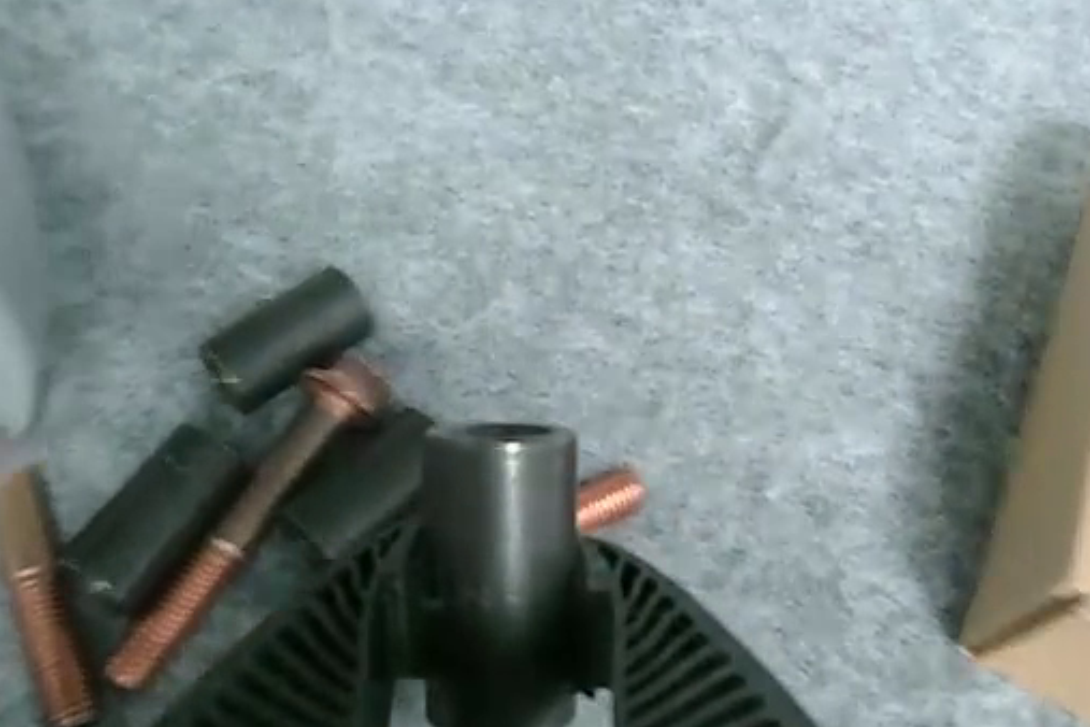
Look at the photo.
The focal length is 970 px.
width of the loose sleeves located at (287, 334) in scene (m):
0.017
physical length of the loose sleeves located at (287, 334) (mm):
34
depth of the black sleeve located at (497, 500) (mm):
112
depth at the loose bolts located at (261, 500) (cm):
18.5
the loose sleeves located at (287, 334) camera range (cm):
19.8
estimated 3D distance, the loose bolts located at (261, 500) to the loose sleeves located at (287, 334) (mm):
35
